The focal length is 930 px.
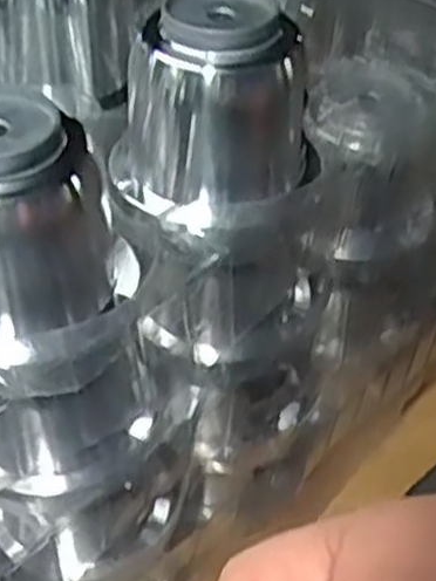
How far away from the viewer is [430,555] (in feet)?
0.56

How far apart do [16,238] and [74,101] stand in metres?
0.14

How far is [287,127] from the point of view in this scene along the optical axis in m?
0.40

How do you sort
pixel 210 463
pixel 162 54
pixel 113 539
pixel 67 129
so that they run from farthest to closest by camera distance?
pixel 210 463 → pixel 113 539 → pixel 162 54 → pixel 67 129

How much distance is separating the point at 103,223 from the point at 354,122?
0.554 ft

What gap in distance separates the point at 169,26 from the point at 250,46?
0.03 metres

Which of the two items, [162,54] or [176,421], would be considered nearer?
[162,54]

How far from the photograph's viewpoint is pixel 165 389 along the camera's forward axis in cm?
44.9

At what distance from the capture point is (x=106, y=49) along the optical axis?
454mm

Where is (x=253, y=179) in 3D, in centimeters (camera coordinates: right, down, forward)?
(1.5, -4.6, 40.4)

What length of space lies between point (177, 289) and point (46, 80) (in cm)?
12.1

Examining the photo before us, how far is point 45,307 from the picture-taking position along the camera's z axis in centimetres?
34.6

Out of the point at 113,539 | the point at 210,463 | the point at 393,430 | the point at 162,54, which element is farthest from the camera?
the point at 393,430

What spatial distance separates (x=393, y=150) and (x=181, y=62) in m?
0.14

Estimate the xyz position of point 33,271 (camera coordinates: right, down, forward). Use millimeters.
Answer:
(-66, -7, 336)

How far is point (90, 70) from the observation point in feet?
1.49

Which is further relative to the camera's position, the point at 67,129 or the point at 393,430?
the point at 393,430

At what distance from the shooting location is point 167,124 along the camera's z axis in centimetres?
38.8

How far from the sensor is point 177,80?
37.2 cm

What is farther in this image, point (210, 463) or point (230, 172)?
point (210, 463)

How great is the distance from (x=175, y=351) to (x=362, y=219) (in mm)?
123

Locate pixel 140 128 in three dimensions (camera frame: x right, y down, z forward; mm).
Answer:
(-32, -66, 397)

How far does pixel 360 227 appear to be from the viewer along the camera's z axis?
1.604 feet
